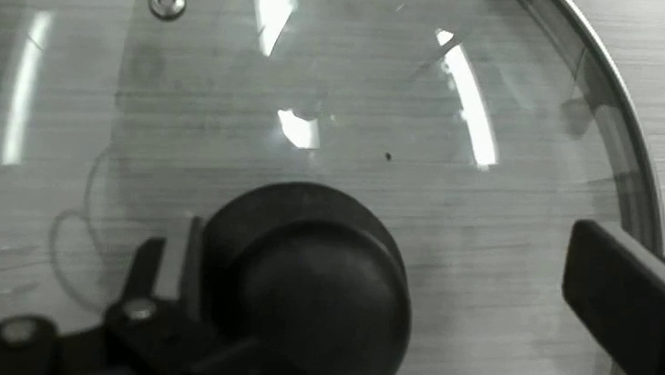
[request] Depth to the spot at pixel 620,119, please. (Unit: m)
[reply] About 0.226 meters
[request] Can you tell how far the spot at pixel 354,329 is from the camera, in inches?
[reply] About 6.0 inches
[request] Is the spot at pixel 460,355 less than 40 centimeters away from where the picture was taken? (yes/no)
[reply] Yes
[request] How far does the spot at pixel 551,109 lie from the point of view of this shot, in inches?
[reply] About 8.9 inches
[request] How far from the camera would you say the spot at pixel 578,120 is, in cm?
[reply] About 22.9 centimeters
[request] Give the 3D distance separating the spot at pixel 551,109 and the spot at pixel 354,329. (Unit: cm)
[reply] About 11.5 centimeters
